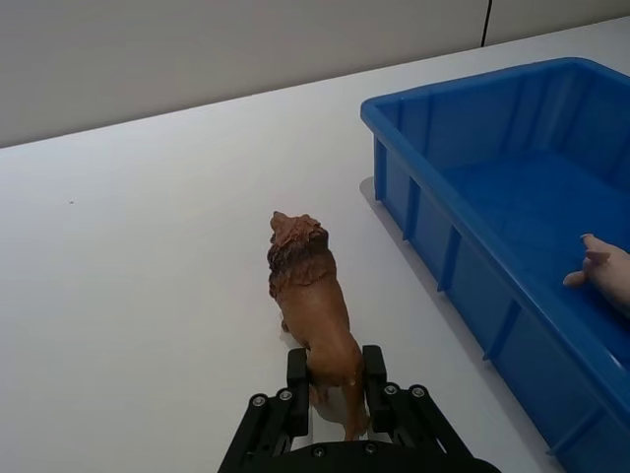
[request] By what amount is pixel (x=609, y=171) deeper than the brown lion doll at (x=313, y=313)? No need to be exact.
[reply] 11 cm
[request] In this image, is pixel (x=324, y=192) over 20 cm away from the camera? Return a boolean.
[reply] True
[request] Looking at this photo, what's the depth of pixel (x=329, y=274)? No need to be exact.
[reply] 17 cm
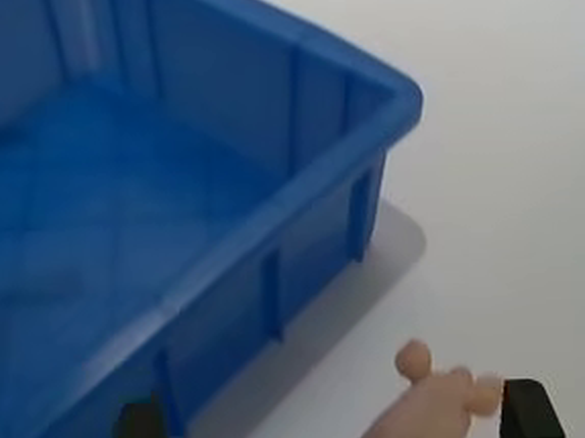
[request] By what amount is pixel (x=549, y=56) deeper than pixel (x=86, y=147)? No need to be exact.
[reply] 6 cm
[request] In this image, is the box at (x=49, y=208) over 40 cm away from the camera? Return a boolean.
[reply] False
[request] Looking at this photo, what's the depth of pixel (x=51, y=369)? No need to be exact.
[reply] 27 cm
